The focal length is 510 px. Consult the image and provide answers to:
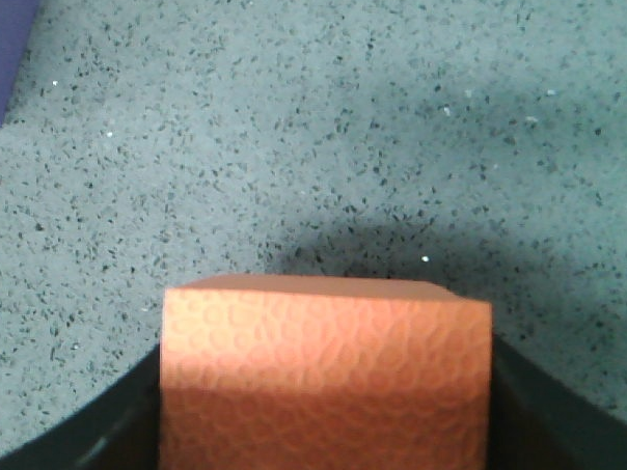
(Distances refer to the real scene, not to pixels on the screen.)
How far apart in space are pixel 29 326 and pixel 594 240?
0.652 feet

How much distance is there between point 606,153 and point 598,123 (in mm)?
10

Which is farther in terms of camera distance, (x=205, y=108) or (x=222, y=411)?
(x=205, y=108)

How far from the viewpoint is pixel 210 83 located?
0.634 ft

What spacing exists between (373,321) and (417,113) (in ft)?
0.361

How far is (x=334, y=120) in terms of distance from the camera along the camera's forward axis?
0.610 ft

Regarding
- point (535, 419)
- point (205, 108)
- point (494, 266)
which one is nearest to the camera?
point (535, 419)

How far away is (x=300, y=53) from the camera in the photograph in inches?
7.51

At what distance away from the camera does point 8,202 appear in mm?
196

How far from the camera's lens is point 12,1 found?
188mm

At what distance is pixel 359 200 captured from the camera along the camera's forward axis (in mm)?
181

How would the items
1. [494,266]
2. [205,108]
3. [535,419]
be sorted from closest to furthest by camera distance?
1. [535,419]
2. [494,266]
3. [205,108]

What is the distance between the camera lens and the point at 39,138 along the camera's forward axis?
0.647ft

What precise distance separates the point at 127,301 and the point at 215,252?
0.036 meters

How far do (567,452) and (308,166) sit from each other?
0.135m

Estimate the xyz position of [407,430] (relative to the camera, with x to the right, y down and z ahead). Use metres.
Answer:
(0.016, 0.034, 0.091)

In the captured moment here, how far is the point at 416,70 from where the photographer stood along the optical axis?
18.4 cm

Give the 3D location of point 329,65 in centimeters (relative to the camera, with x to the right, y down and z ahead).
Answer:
(0.6, -6.3, 18.9)

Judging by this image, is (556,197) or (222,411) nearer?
(222,411)

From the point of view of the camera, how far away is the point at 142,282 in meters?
0.187

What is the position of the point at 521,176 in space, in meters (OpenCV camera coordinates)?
(0.071, -0.020, 0.175)

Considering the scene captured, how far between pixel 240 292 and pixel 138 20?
15.1 centimetres
